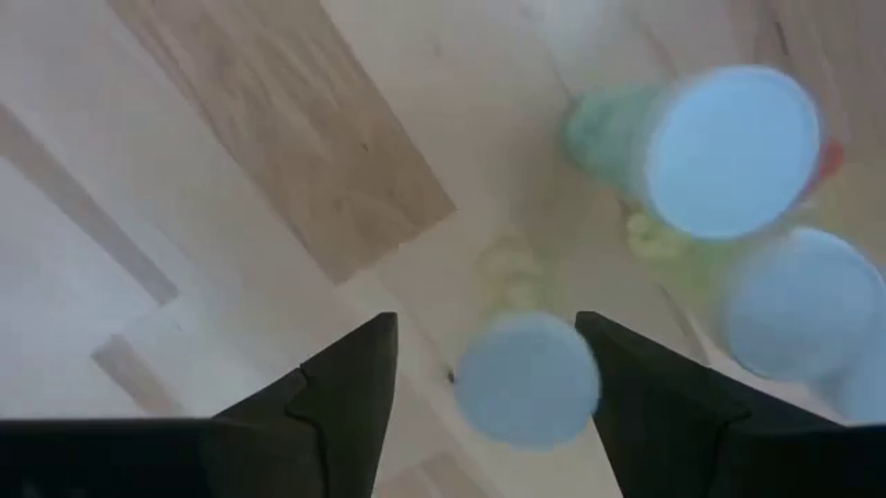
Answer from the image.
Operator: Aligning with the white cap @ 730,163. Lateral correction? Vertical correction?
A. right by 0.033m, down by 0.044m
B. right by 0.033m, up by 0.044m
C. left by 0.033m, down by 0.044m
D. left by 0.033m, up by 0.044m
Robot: B.
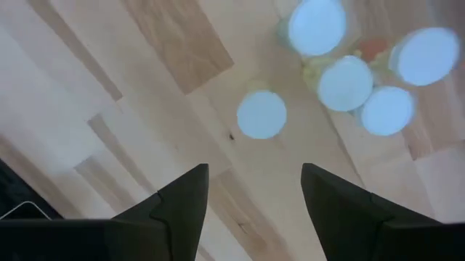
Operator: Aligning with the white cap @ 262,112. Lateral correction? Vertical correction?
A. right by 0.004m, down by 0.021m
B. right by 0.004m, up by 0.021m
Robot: B.
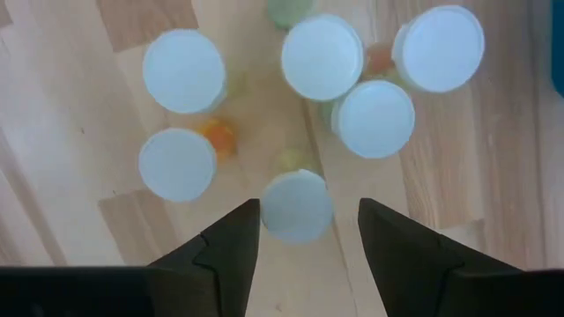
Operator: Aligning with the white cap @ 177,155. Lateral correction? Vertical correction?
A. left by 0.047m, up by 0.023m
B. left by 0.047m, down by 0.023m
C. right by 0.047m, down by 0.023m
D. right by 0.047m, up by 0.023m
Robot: A.
